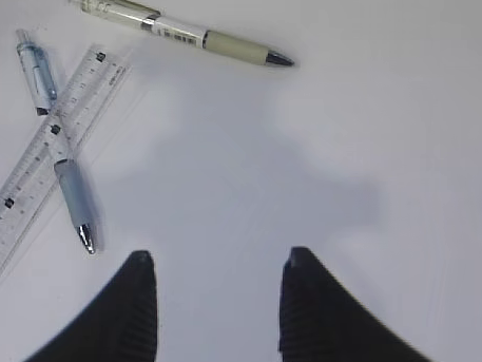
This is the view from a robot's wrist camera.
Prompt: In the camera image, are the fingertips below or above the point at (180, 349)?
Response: In the camera image, the fingertips are above the point at (180, 349).

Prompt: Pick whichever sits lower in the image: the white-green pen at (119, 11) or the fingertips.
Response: The fingertips are lower in the image.

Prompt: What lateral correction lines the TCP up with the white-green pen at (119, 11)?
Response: For the white-green pen at (119, 11): 5.3 centimetres to the left.

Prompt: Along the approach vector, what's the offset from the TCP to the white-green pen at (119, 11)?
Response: The white-green pen at (119, 11): 22.9 centimetres.

